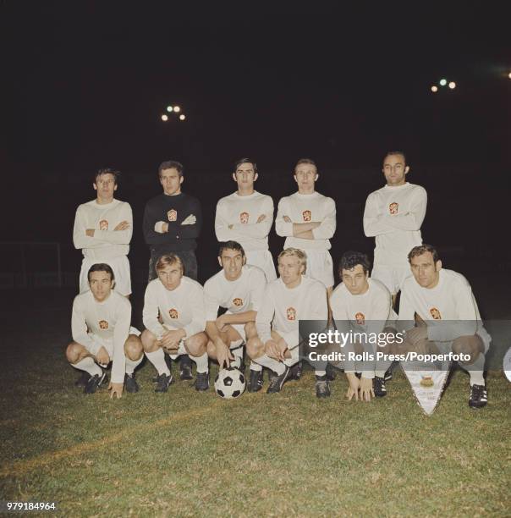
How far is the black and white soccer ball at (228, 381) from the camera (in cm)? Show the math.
Opposite edges: (214, 383), (246, 383)
True size ≈ 28.5 cm
Size in the image = 246 − 214 = 32 px
Focal length ≈ 530 px
Depth = focal length × true size ÷ size in the image = 530 × 28.5 ÷ 32 = 472.0 cm
